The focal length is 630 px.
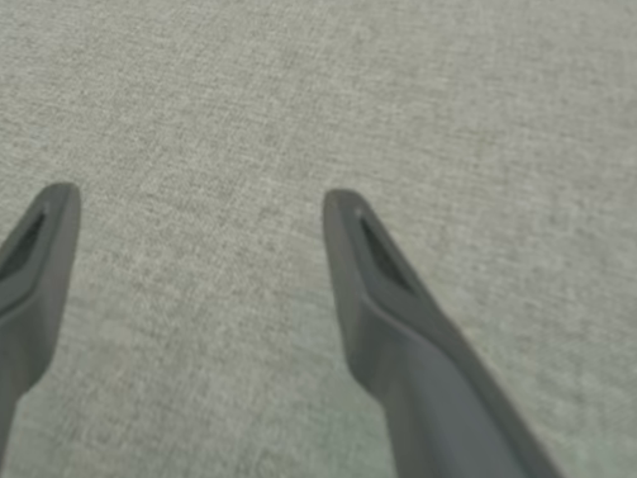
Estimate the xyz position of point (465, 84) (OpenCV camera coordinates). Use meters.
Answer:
(0.039, -0.042, 0.172)

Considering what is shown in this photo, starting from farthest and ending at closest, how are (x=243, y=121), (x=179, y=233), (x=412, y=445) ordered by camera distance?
(x=243, y=121) > (x=179, y=233) > (x=412, y=445)

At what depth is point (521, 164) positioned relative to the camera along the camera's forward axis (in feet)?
0.497

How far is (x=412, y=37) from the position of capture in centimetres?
18.7

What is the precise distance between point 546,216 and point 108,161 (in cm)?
10.1

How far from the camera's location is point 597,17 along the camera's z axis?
0.663 feet

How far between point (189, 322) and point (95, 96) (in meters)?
0.079

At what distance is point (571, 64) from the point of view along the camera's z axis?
0.181m

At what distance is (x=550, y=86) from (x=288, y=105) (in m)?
0.070

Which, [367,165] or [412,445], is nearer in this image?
[412,445]

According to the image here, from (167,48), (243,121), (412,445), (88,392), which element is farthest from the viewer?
(167,48)

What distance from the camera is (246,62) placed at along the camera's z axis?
17.4 cm

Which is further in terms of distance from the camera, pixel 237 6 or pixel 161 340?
pixel 237 6

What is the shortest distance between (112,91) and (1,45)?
4.9 cm

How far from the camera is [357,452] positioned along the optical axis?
10.8 cm

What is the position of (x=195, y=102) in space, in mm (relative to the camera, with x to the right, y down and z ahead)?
(-33, -37, 162)

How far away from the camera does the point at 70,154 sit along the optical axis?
147mm

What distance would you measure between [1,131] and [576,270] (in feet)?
0.458

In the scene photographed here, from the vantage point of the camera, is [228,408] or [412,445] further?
[228,408]

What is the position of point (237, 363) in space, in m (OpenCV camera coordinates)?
(-0.015, 0.023, 0.116)

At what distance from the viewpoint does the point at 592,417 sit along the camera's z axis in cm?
11.4

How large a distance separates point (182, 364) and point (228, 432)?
15mm

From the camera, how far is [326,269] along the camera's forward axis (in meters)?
0.129
